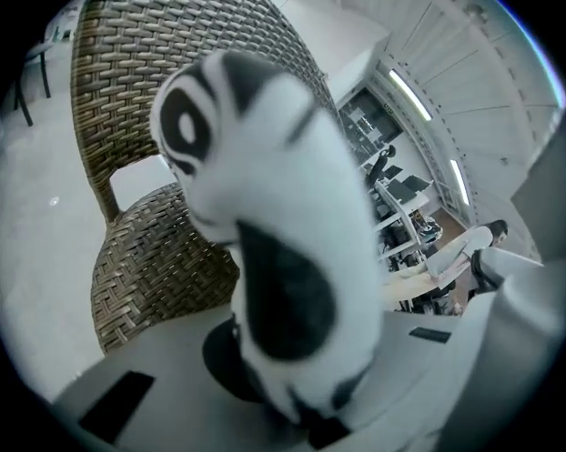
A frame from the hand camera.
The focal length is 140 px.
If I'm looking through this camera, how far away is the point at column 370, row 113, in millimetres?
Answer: 3143 millimetres.
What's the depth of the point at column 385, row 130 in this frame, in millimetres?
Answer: 3240 millimetres.
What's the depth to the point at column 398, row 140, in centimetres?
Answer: 316.6 centimetres.
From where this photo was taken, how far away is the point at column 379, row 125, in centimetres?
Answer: 324.3 centimetres.
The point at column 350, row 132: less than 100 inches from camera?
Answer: No.
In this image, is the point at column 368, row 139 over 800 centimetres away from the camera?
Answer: No.
